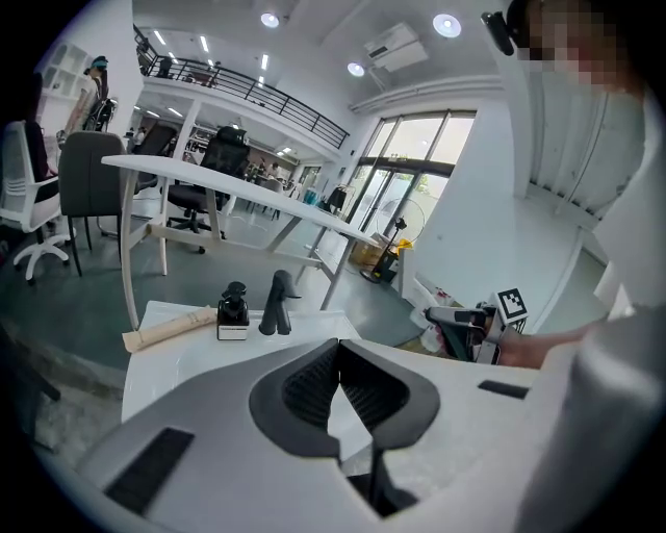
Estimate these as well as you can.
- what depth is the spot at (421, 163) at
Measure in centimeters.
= 302.0
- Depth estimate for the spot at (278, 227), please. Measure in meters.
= 2.736
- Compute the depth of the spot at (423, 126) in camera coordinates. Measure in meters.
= 3.121
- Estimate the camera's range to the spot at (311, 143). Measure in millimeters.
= 4606
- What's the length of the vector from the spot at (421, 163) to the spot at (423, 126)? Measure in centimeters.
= 145.6
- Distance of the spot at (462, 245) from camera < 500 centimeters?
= Yes
